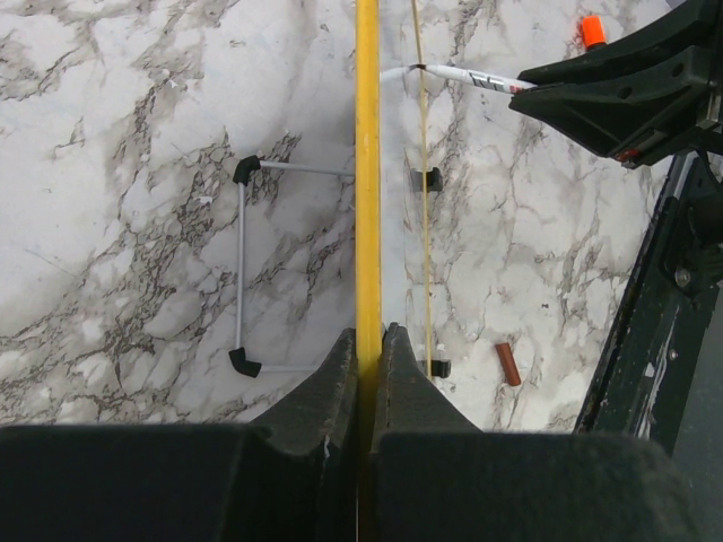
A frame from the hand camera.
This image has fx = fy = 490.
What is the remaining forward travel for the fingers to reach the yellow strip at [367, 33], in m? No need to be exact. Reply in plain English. For the fingertips to be even with the yellow strip at [367, 33], the arm must advance 0.05 meters.
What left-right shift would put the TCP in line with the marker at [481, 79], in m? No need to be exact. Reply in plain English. The side-to-side move that centers the gripper on the marker at [481, 79] is 0.07 meters to the right.
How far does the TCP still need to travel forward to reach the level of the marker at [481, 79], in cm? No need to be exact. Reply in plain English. The forward offset of the marker at [481, 79] from the gripper's fingertips along the tool axis is 24 centimeters.
